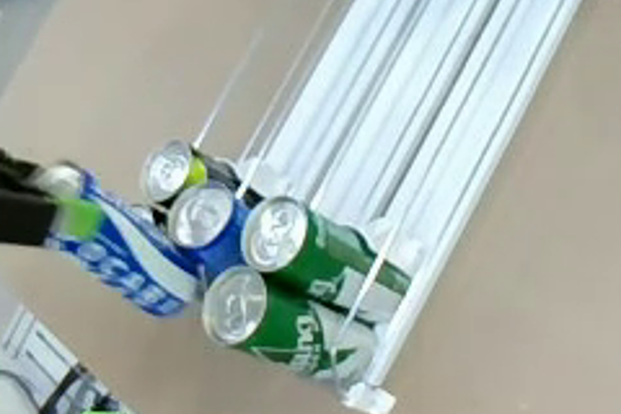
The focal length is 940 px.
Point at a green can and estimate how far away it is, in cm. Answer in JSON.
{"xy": [322, 260], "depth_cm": 59.2}
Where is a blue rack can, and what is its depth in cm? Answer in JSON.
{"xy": [115, 241], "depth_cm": 56.7}
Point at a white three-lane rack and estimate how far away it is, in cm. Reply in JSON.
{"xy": [373, 104], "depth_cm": 77.5}
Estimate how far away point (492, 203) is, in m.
0.682
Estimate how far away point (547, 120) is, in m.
0.689
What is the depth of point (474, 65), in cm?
73.7
